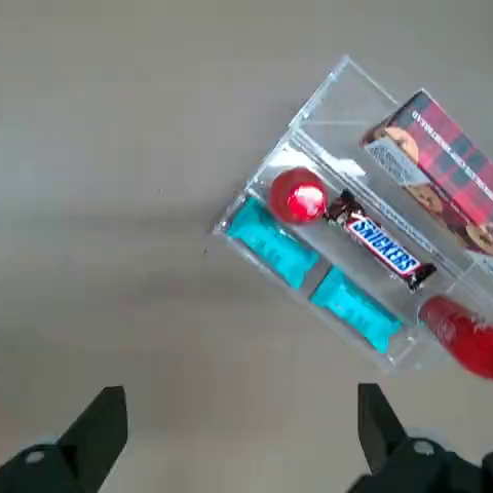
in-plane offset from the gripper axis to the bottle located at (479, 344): Right by 19.7 cm; down by 5.4 cm.
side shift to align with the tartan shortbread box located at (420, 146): Right by 12.0 cm.
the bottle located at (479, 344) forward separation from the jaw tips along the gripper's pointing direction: 19.2 cm.
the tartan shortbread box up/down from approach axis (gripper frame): Up by 11.3 cm.
